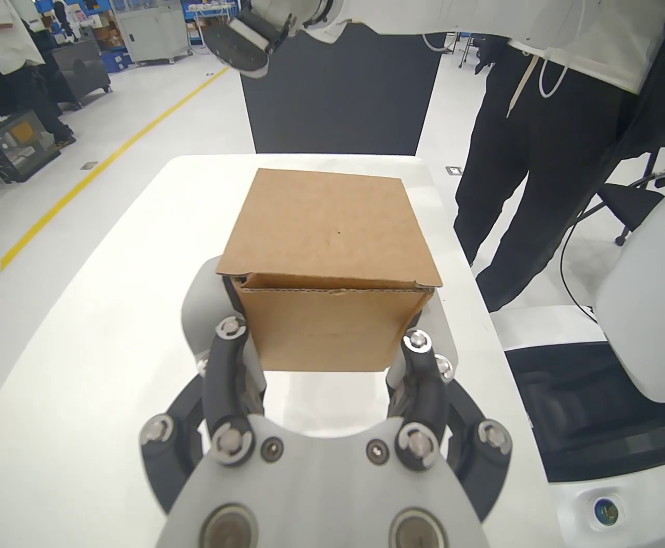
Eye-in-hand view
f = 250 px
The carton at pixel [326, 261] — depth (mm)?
Looks like 92 mm.
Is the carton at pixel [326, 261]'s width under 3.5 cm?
No.
